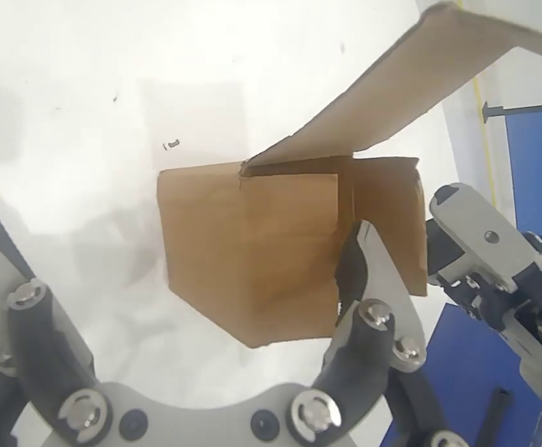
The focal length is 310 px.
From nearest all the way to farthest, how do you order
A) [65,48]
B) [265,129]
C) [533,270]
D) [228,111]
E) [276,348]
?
[65,48], [533,270], [228,111], [265,129], [276,348]

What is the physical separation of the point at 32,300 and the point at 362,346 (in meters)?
0.083

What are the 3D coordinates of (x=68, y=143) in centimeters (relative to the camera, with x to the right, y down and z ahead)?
(-10.4, -4.2, 14.2)

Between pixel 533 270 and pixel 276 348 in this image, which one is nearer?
pixel 533 270

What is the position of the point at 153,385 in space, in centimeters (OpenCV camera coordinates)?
(-7.6, 10.8, 19.7)

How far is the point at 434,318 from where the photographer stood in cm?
56.5

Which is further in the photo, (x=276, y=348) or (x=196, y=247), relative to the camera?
(x=276, y=348)

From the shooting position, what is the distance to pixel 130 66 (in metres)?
0.161

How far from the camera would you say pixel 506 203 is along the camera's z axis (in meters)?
3.444

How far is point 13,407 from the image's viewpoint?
0.068 meters

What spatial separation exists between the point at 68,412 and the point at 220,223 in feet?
0.298

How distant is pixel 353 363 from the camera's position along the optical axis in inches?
3.03

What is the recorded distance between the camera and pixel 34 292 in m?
0.070

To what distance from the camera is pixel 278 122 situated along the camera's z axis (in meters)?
0.253

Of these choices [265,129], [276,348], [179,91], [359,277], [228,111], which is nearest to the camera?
[359,277]

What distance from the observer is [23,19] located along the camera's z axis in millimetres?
119

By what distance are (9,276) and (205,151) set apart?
153 mm

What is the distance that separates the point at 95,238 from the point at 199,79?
121mm

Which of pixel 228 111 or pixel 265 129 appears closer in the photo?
pixel 228 111

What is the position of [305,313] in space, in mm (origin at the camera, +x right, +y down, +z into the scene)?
(13, 35, 127)

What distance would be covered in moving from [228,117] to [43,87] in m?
0.119

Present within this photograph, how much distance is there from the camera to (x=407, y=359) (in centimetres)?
8.6

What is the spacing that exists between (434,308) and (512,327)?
41.4 centimetres
